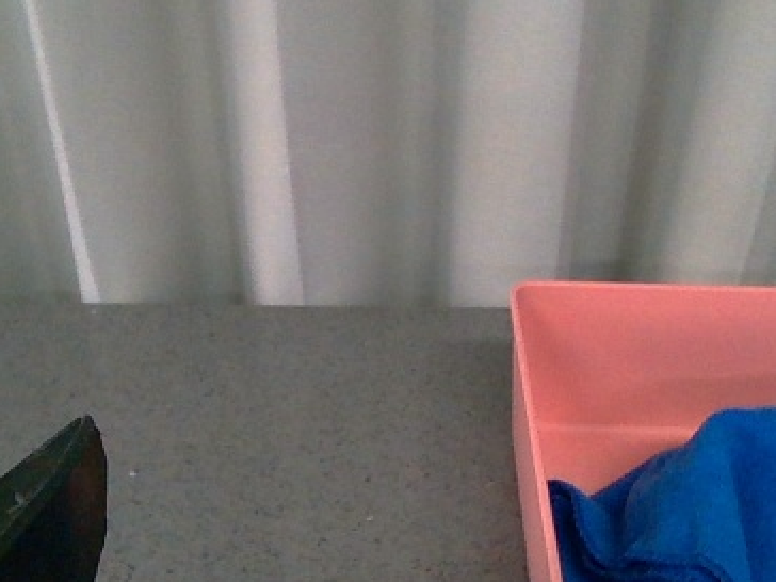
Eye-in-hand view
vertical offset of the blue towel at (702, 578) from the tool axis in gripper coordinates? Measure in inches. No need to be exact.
Down by 9 in.

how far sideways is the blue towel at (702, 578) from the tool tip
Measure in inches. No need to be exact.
Right by 5 in.

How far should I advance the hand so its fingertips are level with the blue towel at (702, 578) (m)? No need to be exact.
Approximately 0.16 m.

